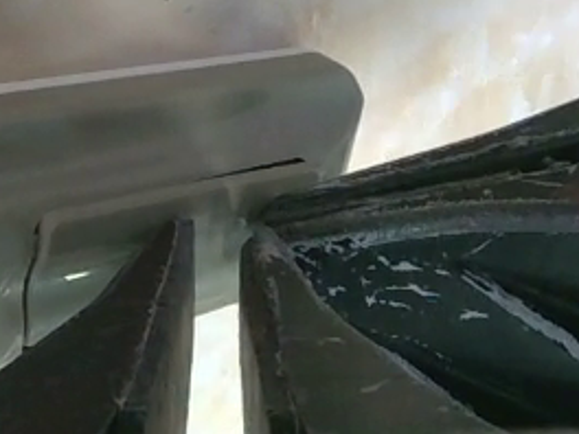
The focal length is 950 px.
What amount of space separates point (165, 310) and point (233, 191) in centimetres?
4.9

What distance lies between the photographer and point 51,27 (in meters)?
0.144

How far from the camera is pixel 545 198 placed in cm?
13.0

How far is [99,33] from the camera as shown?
0.496 ft

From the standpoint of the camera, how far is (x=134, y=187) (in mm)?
143

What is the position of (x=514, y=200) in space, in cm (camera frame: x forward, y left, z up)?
(13.2, -3.0, 0.3)

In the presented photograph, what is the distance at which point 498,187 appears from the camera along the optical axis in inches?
5.40

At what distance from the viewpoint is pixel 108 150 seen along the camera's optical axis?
141mm

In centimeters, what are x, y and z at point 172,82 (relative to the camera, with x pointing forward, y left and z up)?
(15.5, 2.0, 2.2)

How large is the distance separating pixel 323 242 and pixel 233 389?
0.097 meters

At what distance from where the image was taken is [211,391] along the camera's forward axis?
0.227 m

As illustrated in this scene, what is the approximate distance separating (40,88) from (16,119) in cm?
1.2

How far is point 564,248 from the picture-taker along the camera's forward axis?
13.5 centimetres

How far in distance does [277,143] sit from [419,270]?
3.6 cm

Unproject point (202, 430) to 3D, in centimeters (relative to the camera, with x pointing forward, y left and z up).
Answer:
(23.4, 2.2, -5.1)

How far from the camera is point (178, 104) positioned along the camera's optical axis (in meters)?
0.151

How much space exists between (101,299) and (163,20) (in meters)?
0.067

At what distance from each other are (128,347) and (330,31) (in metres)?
0.114
